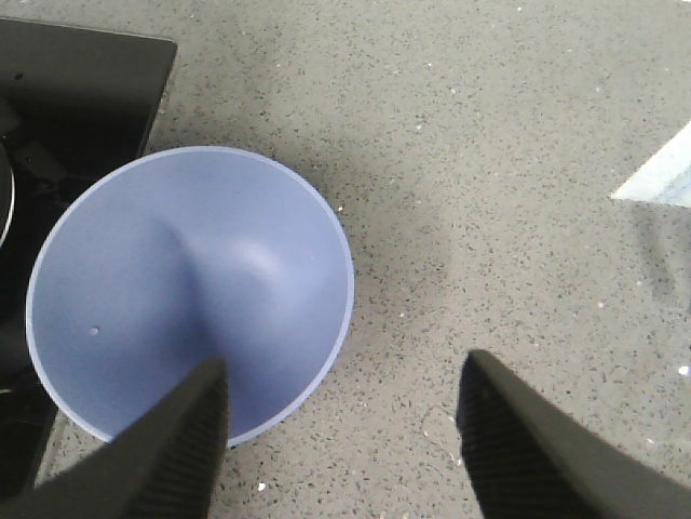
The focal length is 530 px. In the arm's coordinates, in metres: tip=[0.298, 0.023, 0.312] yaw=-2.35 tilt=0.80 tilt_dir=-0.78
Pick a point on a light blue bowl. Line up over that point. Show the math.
Light blue bowl: at (202, 251)
Going straight down, the gripper lands at: (354, 454)
Offset right in the image: about -0.087 m
Offset up in the image: about 0.114 m
Image right, in the arm's axes = (cos(yaw), sin(yaw)) = (cos(-2.35), sin(-2.35)) = (-0.703, -0.711)
Image up, in the arm's axes = (-sin(yaw), cos(yaw)) = (0.711, -0.703)
Move = offset right * image right + offset up * image up = -0.087 * (-0.703, -0.711) + 0.114 * (0.711, -0.703) = (0.142, -0.018) m
Target = tip + move = (0.298, 0.023) + (0.142, -0.018) = (0.440, 0.005) m
Distance to move = sqrt(0.142^2 + (-0.018)^2) = 0.143 m
Lined up to begin with (within 0.02 m)? 0.143 >= 0.02, so no
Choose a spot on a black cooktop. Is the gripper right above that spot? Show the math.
Black cooktop: at (80, 89)
Going straight down, the gripper lands at: (354, 454)
Offset right in the image: about -0.182 m
Offset up in the image: about 0.241 m
Image right, in the arm's axes = (cos(yaw), sin(yaw)) = (cos(-2.35), sin(-2.35)) = (-0.703, -0.711)
Image up, in the arm's axes = (-sin(yaw), cos(yaw)) = (0.711, -0.703)
Move = offset right * image right + offset up * image up = -0.182 * (-0.703, -0.711) + 0.241 * (0.711, -0.703) = (0.299, -0.040) m
Target = tip + move = (0.298, 0.023) + (0.299, -0.040) = (0.597, -0.017) m
Distance to move = sqrt(0.299^2 + (-0.040)^2) = 0.302 m
Lined up (within 0.02 m)? 0.302 >= 0.02, so no
